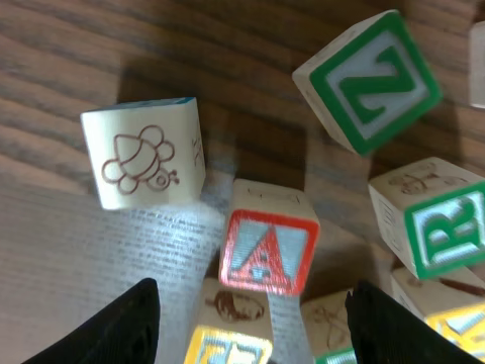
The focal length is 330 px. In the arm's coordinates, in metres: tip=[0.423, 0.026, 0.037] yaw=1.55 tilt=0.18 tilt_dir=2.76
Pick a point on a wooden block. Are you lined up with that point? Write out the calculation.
Wooden block: at (273, 222)
Where the gripper would land: (246, 271)
Error right in the picture ≈ 0.009 m
Error up in the picture ≈ 0.017 m
Picture right, in the arm's axes = (cos(yaw), sin(yaw)) = (cos(1.55), sin(1.55)) = (0.021, 1.000)
Picture up, in the arm's axes = (-sin(yaw), cos(yaw)) = (-1.000, 0.021)
Move = error right × picture right + error up × picture up = 0.009 × (0.021, 1.000) + 0.017 × (-1.000, 0.021) = (-0.017, 0.009) m
Target = tip + move = (0.423, 0.026) + (-0.017, 0.009) = (0.406, 0.035) m
Length of the move = √((-0.017)² + 0.009²) = 0.019 m
Lined up (within 0.02 m)? 0.019 < 0.02, so yes
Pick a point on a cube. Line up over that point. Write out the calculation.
Cube: at (232, 323)
Where the gripper would land: (246, 271)
Error right in the picture ≈ -0.004 m
Error up in the picture ≈ -0.026 m
Picture right, in the arm's axes = (cos(yaw), sin(yaw)) = (cos(1.55), sin(1.55)) = (0.021, 1.000)
Picture up, in the arm's axes = (-sin(yaw), cos(yaw)) = (-1.000, 0.021)
Move = error right × picture right + error up × picture up = -0.004 × (0.021, 1.000) + (-0.026) × (-1.000, 0.021) = (0.026, -0.005) m
Target = tip + move = (0.423, 0.026) + (0.026, -0.005) = (0.449, 0.021) m
Length of the move = √(0.026² + (-0.005)²) = 0.026 m
Lined up to begin with (within 0.02 m)? 0.026 ≥ 0.02, so no
